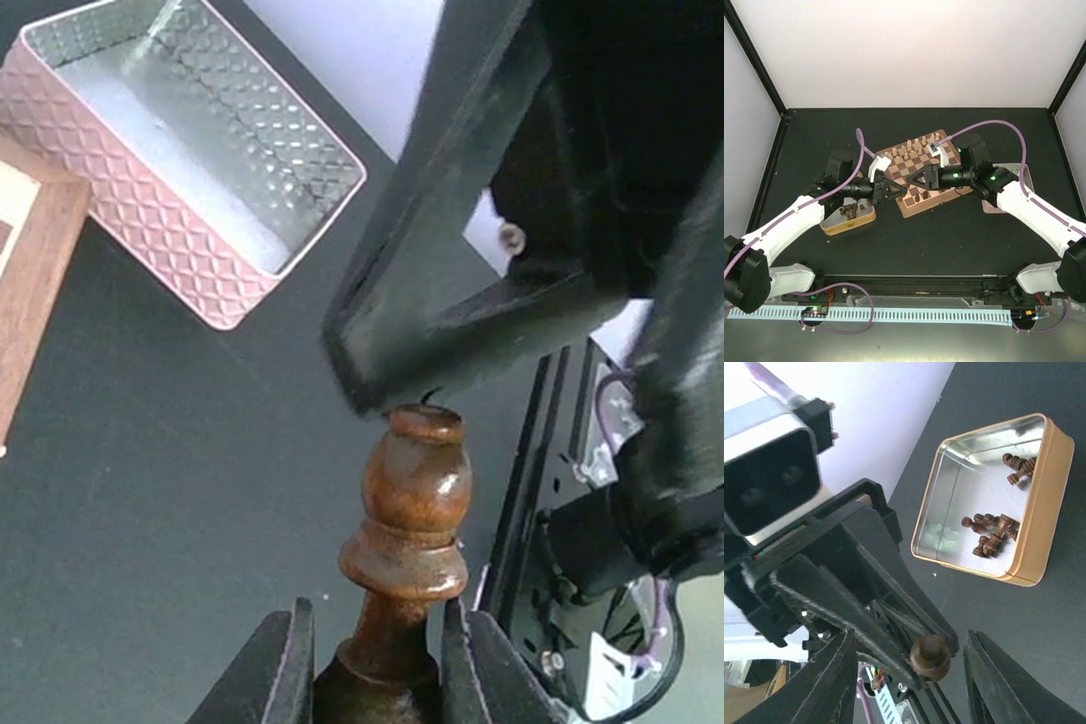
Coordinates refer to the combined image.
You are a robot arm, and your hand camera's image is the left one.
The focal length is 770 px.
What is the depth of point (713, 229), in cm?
7.0
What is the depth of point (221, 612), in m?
0.332
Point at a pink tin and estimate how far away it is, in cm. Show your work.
Pixel: (120, 229)
Endpoints: (49, 16), (305, 253)
Span in the image = √((305 - 49)² + (253 - 16)²) = 349 px
Real span ≈ 19.8 cm
Depth = focal length × real span / span in the image = 770 × 19.8 / 349 = 43.7 cm
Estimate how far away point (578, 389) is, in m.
0.684
